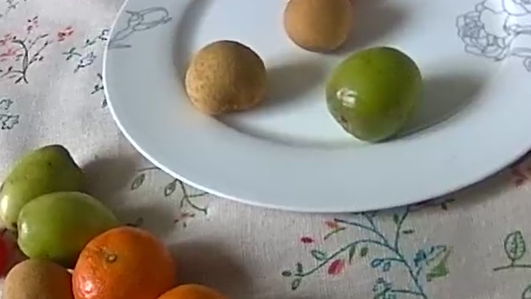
If you extend the line from the green fruit near [372, 90] through the kiwi near [223, 76] beyond the kiwi near [223, 76], does it keep heading left or right horizontally?

Left.

If a detector's box slid from the green fruit near [372, 90] onto the kiwi near [223, 76] by mistake, did it slide right or left?

Left.

